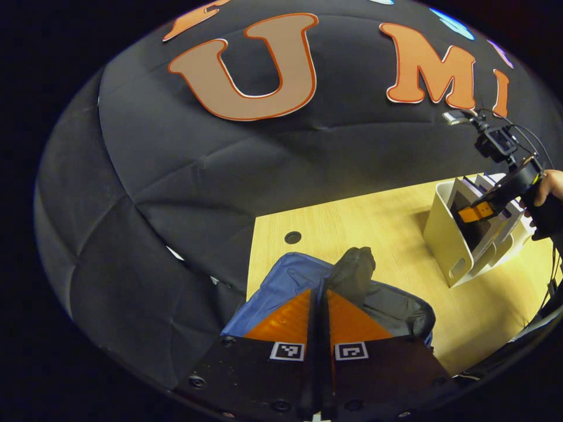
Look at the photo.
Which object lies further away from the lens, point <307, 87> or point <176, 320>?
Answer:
point <176, 320>
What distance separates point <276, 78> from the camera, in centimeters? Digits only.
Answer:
29.9
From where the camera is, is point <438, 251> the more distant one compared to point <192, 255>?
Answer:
No
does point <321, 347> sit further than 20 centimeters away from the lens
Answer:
No
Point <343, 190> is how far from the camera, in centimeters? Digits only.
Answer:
61.7
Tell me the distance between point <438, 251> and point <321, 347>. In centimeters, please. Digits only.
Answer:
48.3
